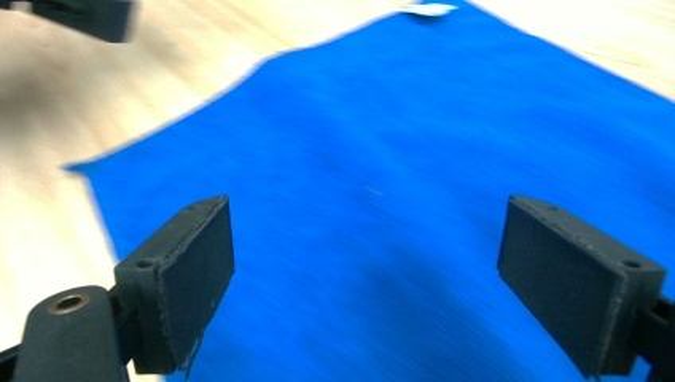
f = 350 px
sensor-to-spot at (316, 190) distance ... 17.3 centimeters.
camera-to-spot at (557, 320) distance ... 7.7 centimeters.
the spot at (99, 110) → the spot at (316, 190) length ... 16.0 centimeters.
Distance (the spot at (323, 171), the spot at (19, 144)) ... 18.9 centimeters.
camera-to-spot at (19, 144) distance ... 20.9 centimeters.
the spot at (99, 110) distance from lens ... 22.3 centimeters.
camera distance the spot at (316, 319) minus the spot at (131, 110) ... -8.0 centimeters.
